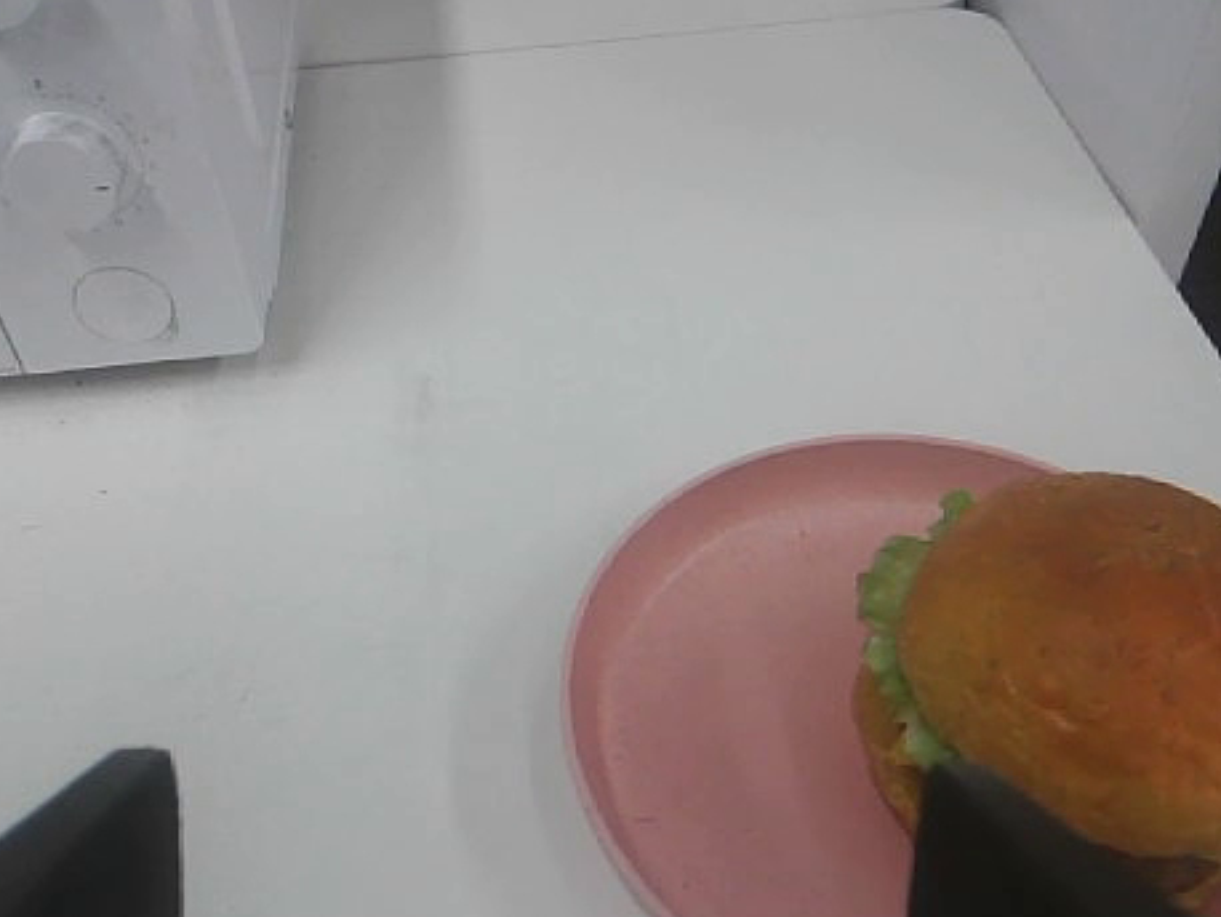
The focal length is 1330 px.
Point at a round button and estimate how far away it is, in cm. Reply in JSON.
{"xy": [123, 305], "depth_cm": 49.5}
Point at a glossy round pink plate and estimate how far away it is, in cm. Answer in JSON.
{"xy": [734, 806], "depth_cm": 39.2}
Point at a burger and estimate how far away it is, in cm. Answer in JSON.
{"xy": [1091, 633], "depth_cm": 32.1}
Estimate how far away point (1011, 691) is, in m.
0.324
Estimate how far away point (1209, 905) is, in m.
0.367
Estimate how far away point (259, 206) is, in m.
0.517
